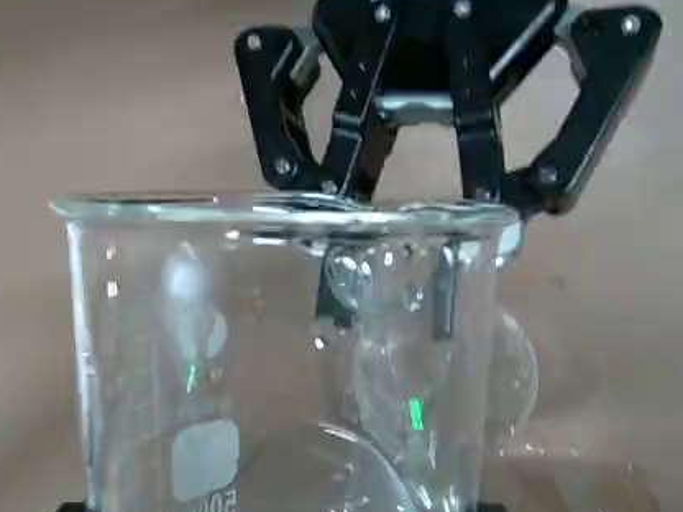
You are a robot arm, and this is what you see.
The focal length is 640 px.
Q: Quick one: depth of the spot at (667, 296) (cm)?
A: Around 35.0 cm
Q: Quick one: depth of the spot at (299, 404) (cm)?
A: Around 15.2 cm
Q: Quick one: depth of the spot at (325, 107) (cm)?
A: Around 45.8 cm
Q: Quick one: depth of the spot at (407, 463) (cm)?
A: Around 16.2 cm
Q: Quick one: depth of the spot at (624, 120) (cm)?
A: Around 40.6 cm
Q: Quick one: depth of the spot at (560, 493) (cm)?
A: Around 31.3 cm
